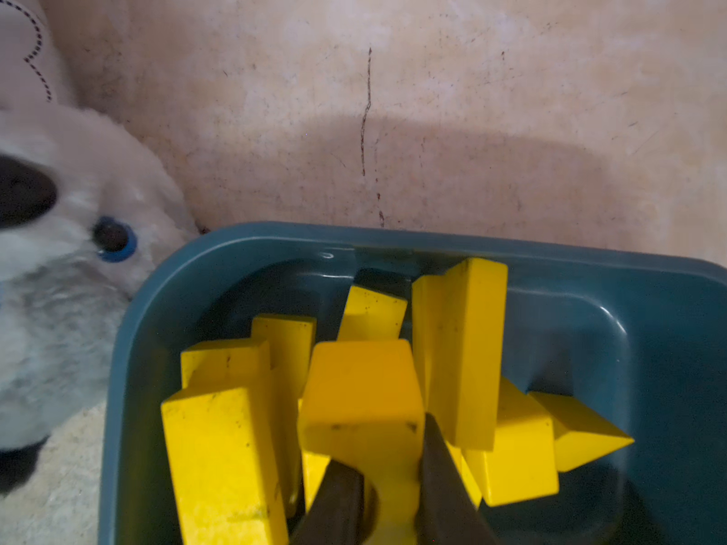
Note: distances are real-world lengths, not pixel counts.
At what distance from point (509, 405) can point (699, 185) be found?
0.18 m

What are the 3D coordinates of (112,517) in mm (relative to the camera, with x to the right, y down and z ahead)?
(-81, 74, 107)

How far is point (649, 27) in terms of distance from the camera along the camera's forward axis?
0.17m

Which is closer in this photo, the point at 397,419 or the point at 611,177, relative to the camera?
the point at 397,419

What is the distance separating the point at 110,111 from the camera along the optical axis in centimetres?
17.0

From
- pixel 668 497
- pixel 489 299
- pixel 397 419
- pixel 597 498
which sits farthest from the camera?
pixel 597 498

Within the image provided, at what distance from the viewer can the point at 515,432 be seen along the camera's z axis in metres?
0.11

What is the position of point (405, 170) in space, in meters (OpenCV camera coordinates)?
(0.025, -0.053, 0.169)

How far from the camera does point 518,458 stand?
110 mm

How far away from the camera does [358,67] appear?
16.9cm

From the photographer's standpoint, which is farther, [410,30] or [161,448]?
[410,30]

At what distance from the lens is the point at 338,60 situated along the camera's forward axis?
16.9cm

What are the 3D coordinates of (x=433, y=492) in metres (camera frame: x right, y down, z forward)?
(0.016, 0.046, 0.068)

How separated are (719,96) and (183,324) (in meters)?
0.31

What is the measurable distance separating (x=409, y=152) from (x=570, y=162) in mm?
94

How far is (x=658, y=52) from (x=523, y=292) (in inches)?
6.26

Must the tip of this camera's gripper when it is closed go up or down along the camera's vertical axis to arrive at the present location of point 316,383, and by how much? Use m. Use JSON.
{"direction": "up", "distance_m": 0.022}

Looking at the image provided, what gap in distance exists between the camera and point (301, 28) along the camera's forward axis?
0.555ft

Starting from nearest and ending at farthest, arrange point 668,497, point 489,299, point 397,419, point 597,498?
point 397,419 < point 489,299 < point 668,497 < point 597,498

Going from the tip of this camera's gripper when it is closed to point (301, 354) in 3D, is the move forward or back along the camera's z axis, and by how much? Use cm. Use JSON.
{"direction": "forward", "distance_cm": 5.8}

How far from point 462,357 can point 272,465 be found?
0.269 feet

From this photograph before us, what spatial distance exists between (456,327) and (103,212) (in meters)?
0.13

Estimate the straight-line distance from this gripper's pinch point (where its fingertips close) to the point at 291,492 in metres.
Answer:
0.07

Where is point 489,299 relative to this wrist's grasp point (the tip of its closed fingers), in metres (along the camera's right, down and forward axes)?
(0.037, -0.040, 0.011)

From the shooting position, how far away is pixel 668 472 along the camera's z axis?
0.466 feet

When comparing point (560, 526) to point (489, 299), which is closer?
point (489, 299)

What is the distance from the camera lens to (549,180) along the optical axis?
16.8 cm
